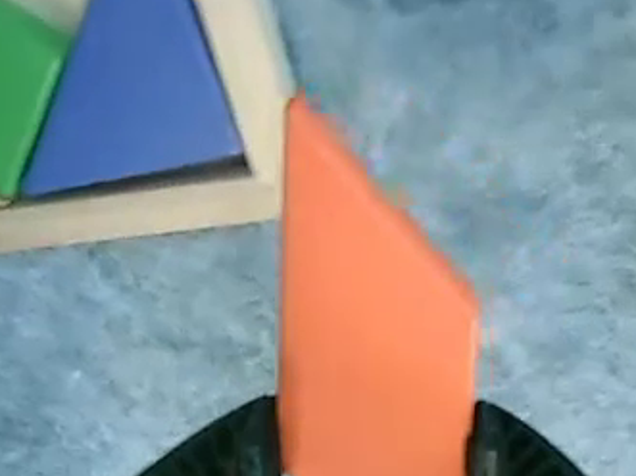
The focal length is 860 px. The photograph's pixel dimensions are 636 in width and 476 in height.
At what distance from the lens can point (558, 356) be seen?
178 mm

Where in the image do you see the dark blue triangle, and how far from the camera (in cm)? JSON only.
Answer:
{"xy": [137, 75], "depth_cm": 15.7}

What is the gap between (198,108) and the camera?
0.16 m

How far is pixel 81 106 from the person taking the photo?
16.2cm

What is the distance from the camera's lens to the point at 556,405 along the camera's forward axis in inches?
7.27

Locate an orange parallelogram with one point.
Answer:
[377, 323]

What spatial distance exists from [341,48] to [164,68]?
0.103ft

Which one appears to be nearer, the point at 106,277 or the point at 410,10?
the point at 410,10

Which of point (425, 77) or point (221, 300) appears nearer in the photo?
point (425, 77)

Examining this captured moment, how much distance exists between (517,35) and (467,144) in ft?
0.07

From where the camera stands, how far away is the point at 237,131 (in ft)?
0.52

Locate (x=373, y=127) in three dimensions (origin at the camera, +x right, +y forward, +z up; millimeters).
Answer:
(10, 162, 21)

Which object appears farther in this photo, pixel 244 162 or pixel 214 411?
pixel 214 411

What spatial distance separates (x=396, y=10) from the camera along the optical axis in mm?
150

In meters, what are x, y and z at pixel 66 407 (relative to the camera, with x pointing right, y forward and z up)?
(-0.062, 0.215, -0.042)

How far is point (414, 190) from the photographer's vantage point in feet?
0.55

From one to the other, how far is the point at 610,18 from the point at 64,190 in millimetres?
108

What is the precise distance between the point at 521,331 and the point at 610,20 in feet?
0.21

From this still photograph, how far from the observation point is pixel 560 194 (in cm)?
16.1
